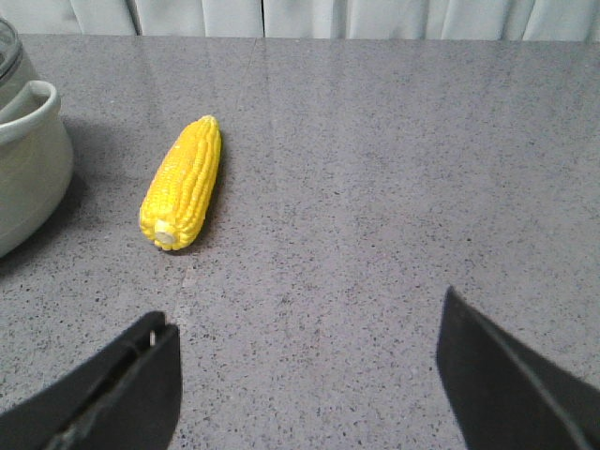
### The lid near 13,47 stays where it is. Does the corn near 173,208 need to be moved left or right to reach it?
left

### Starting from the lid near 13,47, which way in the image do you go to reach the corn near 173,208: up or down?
down

